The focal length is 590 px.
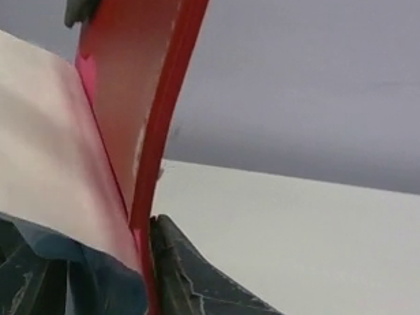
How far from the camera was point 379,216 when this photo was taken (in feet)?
2.70

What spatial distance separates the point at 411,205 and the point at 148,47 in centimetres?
80.2

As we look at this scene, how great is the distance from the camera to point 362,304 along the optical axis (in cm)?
68.8

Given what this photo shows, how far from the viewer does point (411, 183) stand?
3.019 feet

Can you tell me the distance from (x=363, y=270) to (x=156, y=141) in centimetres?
66.7

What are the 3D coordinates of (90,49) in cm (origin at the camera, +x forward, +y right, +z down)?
(16.2, -3.4, -3.0)

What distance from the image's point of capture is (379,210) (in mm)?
834

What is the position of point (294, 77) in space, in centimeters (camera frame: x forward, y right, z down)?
(79.5, 10.5, -10.5)

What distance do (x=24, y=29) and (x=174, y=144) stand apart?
26.5 centimetres

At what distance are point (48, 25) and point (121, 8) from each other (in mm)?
626

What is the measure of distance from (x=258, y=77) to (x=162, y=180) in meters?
0.18

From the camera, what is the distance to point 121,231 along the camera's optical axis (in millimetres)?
117

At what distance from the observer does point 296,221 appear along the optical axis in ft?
2.54

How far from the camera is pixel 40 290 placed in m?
0.10

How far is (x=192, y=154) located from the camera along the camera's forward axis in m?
0.86

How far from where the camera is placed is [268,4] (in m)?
0.73

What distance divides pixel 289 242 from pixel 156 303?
0.64 metres

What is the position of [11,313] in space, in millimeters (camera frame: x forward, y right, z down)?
(82, -29, 23)

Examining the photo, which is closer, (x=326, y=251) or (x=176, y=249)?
(x=176, y=249)
